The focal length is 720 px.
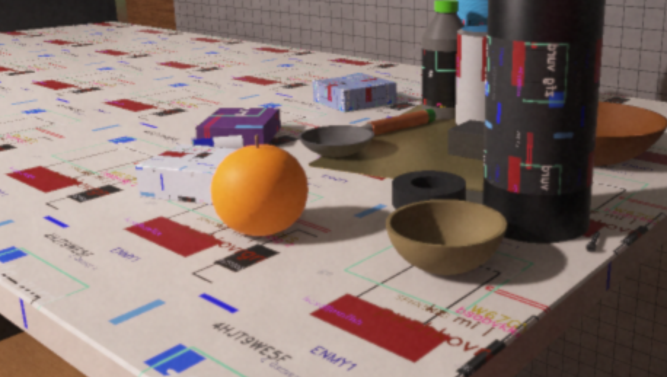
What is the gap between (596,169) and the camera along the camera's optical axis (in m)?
0.70

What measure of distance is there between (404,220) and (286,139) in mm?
334

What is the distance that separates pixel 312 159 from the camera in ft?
2.51

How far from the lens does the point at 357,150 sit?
759 mm

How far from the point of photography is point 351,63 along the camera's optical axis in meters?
1.30

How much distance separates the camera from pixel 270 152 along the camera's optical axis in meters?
0.56

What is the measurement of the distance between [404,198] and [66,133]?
47.8 centimetres

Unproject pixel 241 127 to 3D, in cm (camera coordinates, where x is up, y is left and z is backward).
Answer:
(6.8, 9.9, -79.9)

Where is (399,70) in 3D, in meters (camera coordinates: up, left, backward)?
(0.203, -0.114, -1.222)

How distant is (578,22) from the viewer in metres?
0.48

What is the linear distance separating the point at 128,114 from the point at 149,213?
375 mm

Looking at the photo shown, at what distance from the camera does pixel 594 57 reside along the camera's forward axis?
1.645ft

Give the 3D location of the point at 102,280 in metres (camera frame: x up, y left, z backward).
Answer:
(-0.062, 0.156, -0.524)

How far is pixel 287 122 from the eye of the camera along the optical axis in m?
0.91

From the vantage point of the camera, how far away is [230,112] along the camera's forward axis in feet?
2.83
